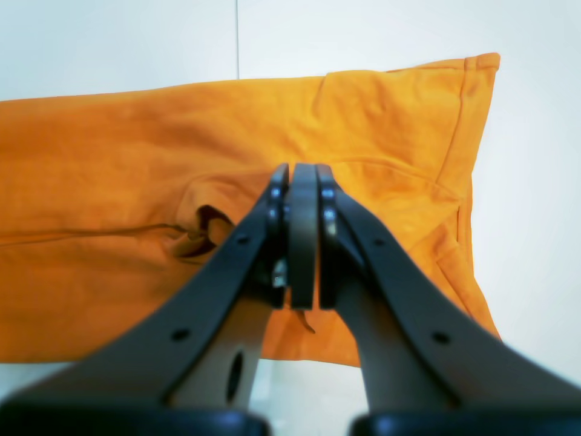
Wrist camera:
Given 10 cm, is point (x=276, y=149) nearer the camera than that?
Nope
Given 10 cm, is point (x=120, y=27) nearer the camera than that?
Nope
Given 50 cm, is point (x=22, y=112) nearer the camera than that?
Yep
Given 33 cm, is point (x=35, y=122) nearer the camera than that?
Yep
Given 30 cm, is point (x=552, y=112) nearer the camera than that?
Yep
